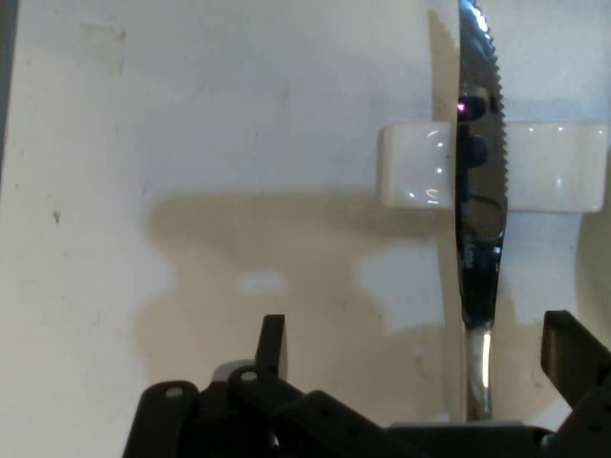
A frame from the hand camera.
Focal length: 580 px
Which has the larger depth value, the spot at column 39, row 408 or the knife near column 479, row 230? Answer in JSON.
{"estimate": "spot at column 39, row 408"}
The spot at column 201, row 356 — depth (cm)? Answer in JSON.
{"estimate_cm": 23.8}
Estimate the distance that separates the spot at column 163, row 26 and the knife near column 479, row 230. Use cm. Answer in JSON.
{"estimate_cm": 14.3}
